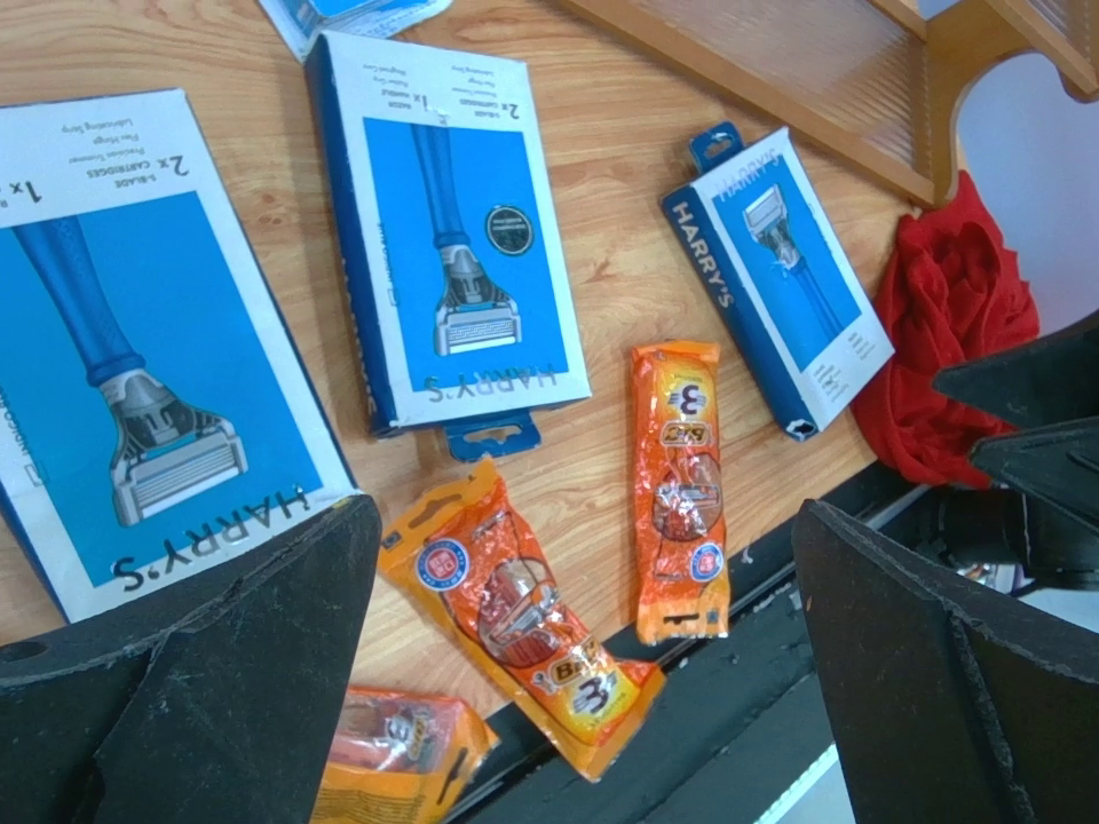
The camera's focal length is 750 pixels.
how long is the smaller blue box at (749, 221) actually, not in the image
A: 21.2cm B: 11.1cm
A
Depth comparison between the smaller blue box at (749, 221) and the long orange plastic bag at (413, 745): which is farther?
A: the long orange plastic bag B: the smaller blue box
B
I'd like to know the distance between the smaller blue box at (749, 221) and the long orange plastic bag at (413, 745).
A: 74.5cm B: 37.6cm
B
